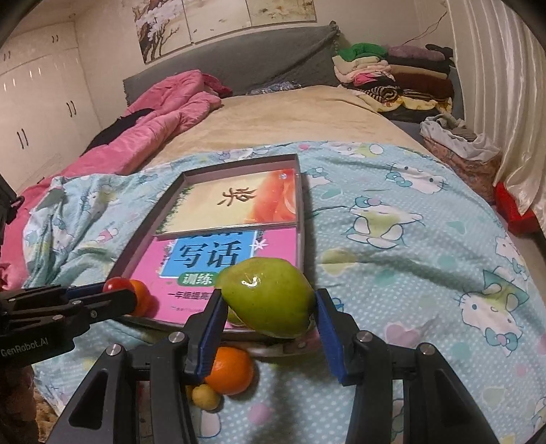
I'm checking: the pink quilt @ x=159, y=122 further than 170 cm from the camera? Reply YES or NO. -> NO
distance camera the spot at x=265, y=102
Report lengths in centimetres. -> 107.4 cm
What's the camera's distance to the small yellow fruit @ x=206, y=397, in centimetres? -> 12.3 cm
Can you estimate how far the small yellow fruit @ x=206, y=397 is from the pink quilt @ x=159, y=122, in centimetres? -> 94.1 cm
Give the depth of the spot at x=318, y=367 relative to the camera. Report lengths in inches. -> 5.4 in
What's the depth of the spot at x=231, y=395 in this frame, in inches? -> 5.2 in
